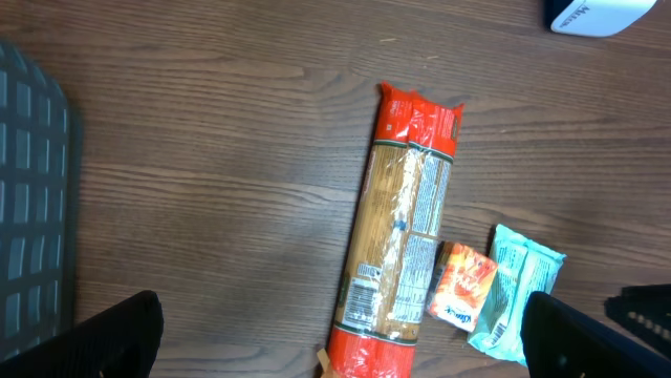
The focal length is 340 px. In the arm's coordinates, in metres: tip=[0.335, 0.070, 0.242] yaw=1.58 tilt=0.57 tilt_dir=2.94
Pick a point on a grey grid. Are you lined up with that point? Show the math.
Grey grid: pixel (34, 104)
Spot straight below the gripper: (302, 248)
Error right in the picture: about -0.205 m
Error up in the picture: about 0.109 m
Picture right, in the arm's axes = (cos(yaw), sin(yaw)) = (cos(1.58), sin(1.58)) = (-0.009, 1.000)
Picture up, in the arm's axes = (-sin(yaw), cos(yaw)) = (-1.000, -0.009)
Move = error right * picture right + error up * picture up = -0.205 * (-0.009, 1.000) + 0.109 * (-1.000, -0.009) = (-0.107, -0.206) m
Goal = tip + move = (0.335, 0.070) + (-0.107, -0.206) = (0.228, -0.136) m
Length of the move = sqrt((-0.107)^2 + (-0.206)^2) = 0.232 m
Lined up (within 0.02 m)? 0.232 >= 0.02, so no
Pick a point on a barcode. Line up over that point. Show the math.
Barcode: pixel (360, 308)
Spot straight below the gripper: (302, 248)
Error right in the picture: about 0.054 m
Error up in the picture: about -0.052 m
Picture right, in the arm's axes = (cos(yaw), sin(yaw)) = (cos(1.58), sin(1.58)) = (-0.009, 1.000)
Picture up, in the arm's axes = (-sin(yaw), cos(yaw)) = (-1.000, -0.009)
Move = error right * picture right + error up * picture up = 0.054 * (-0.009, 1.000) + (-0.052) * (-1.000, -0.009) = (0.052, 0.054) m
Goal = tip + move = (0.335, 0.070) + (0.052, 0.054) = (0.387, 0.124) m
Length of the move = sqrt(0.052^2 + 0.054^2) = 0.075 m
Lined up already (within 0.02 m)? 0.075 >= 0.02, so no
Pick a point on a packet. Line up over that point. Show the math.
Packet: pixel (529, 263)
Spot straight below the gripper: (302, 248)
Error right in the picture: about 0.233 m
Error up in the picture: about -0.013 m
Picture right, in the arm's axes = (cos(yaw), sin(yaw)) = (cos(1.58), sin(1.58)) = (-0.009, 1.000)
Picture up, in the arm's axes = (-sin(yaw), cos(yaw)) = (-1.000, -0.009)
Move = error right * picture right + error up * picture up = 0.233 * (-0.009, 1.000) + (-0.013) * (-1.000, -0.009) = (0.011, 0.233) m
Goal = tip + move = (0.335, 0.070) + (0.011, 0.233) = (0.346, 0.303) m
Length of the move = sqrt(0.011^2 + 0.233^2) = 0.233 m
Lined up already (within 0.02 m)? 0.233 >= 0.02, so no
